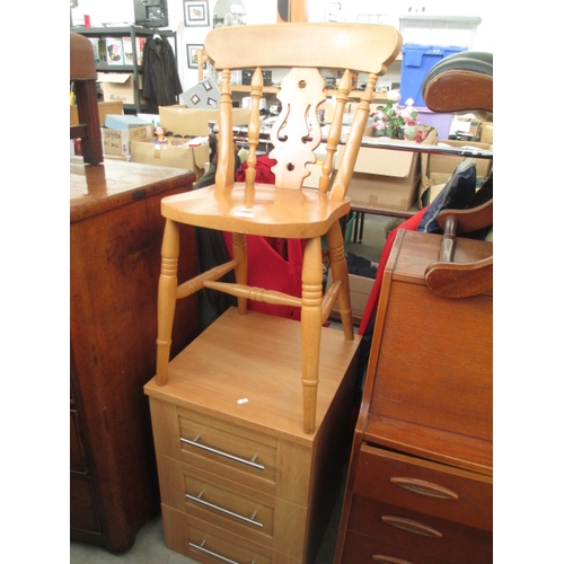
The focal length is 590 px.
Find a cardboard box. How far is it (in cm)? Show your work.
Pixel: (386, 177)
Edge pixels: (350, 197), (435, 138)
Size in pixels = √((435 − 350)² + (197 − 138)²) = 103 px
Actual size ≈ 42.3 cm
Distance from the camera = focal length × actual size ÷ size in pixels = 590 × 42.3 ÷ 103 = 242.3 cm
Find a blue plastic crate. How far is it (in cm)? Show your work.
Pixel: (420, 68)
Edge pixels: (401, 103), (435, 46)
Size in pixels = √((435 − 401)² + (103 − 46)²) = 66 px
Actual size ≈ 46.1 cm
Distance from the camera = focal length × actual size ÷ size in pixels = 590 × 46.1 ÷ 66 = 412.1 cm
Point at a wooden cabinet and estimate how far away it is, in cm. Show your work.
Pixel: (117, 344)
Edge pixels: (107, 547), (124, 165)
Size in pixels = √((124 − 107)² + (547 − 165)²) = 382 px
Actual size ≈ 98.1 cm
Distance from the camera = focal length × actual size ÷ size in pixels = 590 × 98.1 ÷ 382 = 151.5 cm
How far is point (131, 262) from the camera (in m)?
1.507
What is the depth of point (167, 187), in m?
1.570
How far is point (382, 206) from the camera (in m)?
2.449
